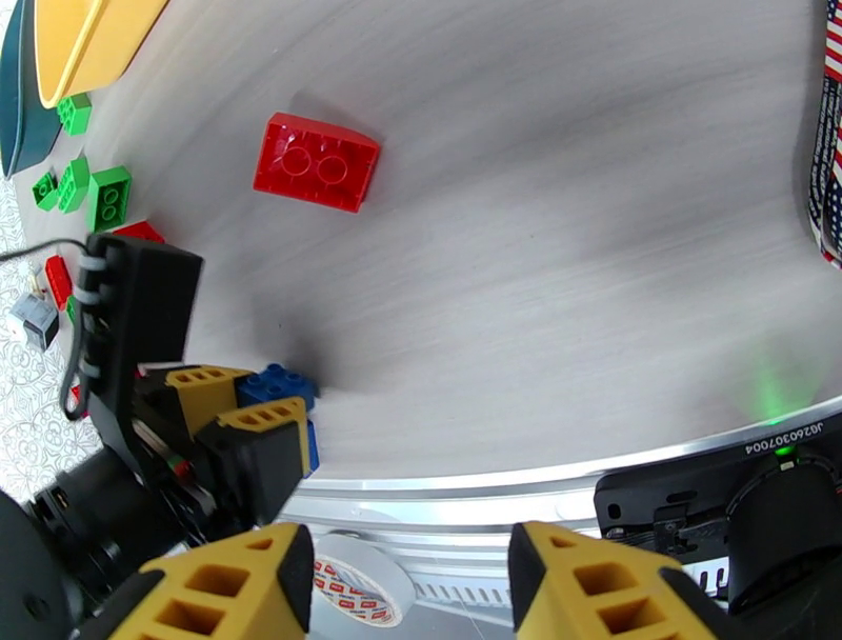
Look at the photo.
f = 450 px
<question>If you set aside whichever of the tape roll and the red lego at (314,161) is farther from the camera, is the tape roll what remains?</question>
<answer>no</answer>
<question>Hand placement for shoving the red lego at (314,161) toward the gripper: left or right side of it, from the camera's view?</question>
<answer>left</answer>
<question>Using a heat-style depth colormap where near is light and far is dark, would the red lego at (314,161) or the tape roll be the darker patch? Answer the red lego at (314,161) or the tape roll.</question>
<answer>the tape roll</answer>
